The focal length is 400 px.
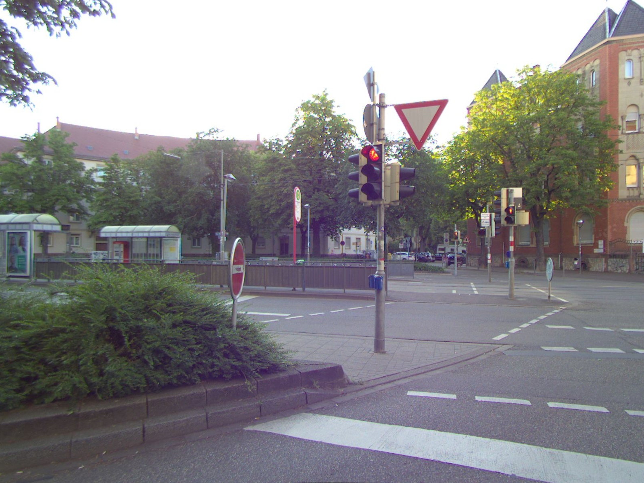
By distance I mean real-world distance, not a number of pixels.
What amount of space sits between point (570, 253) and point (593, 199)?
7.60m

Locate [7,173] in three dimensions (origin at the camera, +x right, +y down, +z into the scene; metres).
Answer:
(-32.90, -6.85, 42.73)

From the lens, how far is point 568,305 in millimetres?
10574

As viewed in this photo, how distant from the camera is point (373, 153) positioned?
6.09m

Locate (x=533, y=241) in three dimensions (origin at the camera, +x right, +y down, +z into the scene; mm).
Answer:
(17332, 26, 31814)

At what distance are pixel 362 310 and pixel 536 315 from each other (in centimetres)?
402

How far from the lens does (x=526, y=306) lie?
10251mm

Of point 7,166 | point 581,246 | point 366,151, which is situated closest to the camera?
point 366,151

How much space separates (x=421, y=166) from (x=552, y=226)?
536 inches

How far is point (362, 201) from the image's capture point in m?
6.21

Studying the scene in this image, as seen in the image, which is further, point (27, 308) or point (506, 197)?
point (506, 197)

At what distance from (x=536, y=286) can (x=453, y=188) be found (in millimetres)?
23284

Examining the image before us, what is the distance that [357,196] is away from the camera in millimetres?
6196

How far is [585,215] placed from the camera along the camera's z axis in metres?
31.1

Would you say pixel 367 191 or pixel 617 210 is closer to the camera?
pixel 367 191

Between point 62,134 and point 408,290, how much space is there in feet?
167

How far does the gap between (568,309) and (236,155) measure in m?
39.3

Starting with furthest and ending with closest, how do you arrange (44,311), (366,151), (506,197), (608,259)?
(608,259) > (506,197) > (366,151) > (44,311)

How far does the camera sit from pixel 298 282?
44.2 ft

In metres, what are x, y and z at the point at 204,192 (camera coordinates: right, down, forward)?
(-10.99, -4.45, 37.67)

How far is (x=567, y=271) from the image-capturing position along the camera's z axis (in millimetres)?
27494

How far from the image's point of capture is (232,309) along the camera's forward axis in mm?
10028

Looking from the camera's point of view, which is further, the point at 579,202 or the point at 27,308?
the point at 579,202
